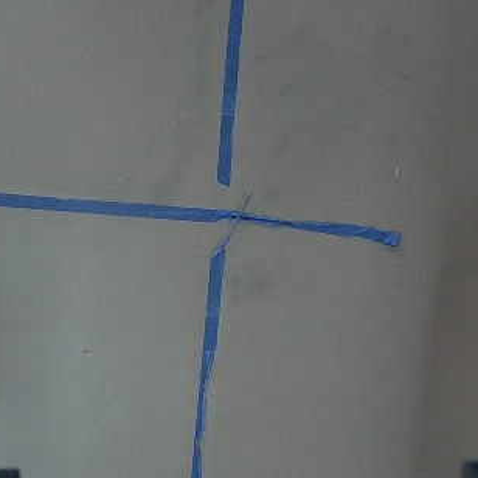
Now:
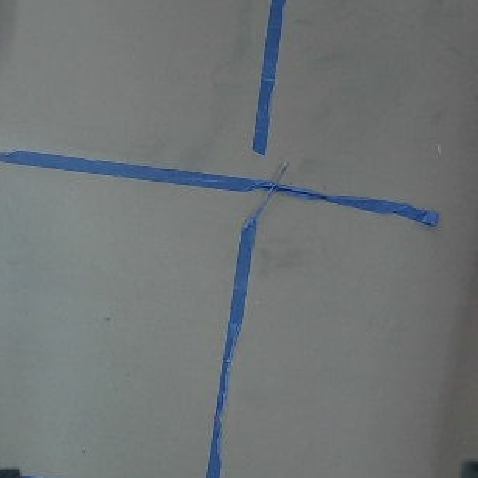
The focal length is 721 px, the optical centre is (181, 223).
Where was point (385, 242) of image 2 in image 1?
[350, 264]
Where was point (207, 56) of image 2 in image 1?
[169, 95]
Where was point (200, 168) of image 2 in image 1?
[168, 201]
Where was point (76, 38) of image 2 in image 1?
[44, 83]
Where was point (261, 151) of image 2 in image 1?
[225, 182]
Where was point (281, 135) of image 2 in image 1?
[244, 166]
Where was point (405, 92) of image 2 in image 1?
[361, 119]
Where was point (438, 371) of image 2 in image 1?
[410, 388]
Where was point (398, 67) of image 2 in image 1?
[352, 96]
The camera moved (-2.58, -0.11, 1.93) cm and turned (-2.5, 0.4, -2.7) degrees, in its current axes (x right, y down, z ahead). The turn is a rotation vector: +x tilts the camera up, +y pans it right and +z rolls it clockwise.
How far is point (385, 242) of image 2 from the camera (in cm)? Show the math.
Same point in image 1: (350, 264)
Lens distortion: small
Without the rotation = (350, 264) rotated by (2.5, -0.4, 2.7) degrees = (343, 240)
Parallax in x = 343 - 385 = -42 px
Pixels from centre = 343 - 181 = 162 px
Depth = (focal length * move right - pixels from centre * move ahead) / parallax = (721 * (-2.58) - 162 * 1.93) / (-42) = (-1860.18 - 312.66) / (-42) = -2172.84 / (-42) = 51.7 cm
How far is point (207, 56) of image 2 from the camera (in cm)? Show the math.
Same point in image 1: (169, 95)
Lens distortion: small
Without the rotation = (169, 95) rotated by (2.5, -0.4, 2.7) degrees = (171, 62)
Parallax in x = 171 - 207 = -36 px
Pixels from centre = 171 - 181 = -10 px
Depth = (focal length * move right - pixels from centre * move ahead) / parallax = (721 * (-2.58) - (-10) * 1.93) / (-36) = (-1860.18 - (-19.3)) / (-36) = -1840.88 / (-36) = 51.1 cm
